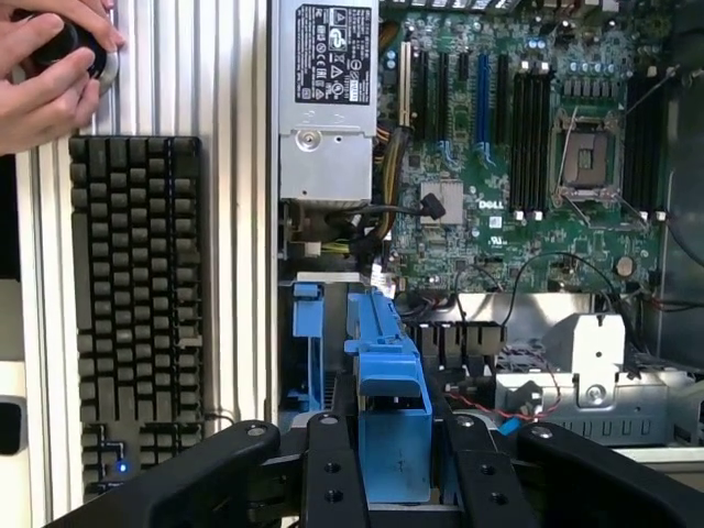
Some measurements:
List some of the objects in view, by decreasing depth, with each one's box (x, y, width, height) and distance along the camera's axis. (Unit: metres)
- green motherboard: [380, 9, 290, 284]; 0.450 m
- black keyboard: [69, 136, 135, 363]; 0.417 m
- silver power supply: [278, 0, 100, 209]; 0.290 m

